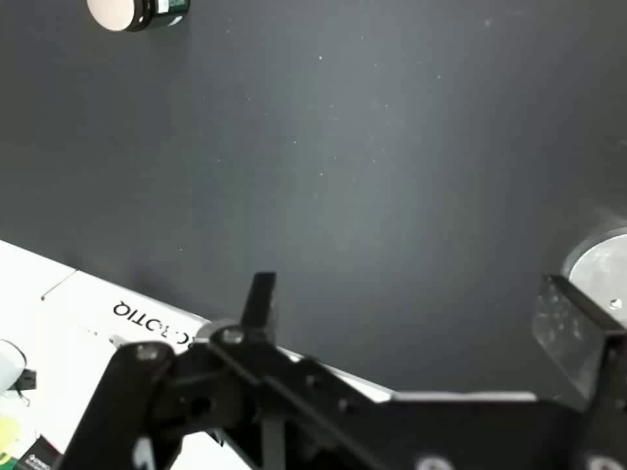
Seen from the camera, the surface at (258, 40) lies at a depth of 60.1 centimeters.
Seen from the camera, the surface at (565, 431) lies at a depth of 8.6 centimeters.
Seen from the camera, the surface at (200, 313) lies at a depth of 85.2 centimeters.
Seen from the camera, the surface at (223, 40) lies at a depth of 61.1 centimeters.
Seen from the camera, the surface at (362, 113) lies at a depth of 61.2 centimeters.
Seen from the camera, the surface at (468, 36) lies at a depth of 53.9 centimeters.
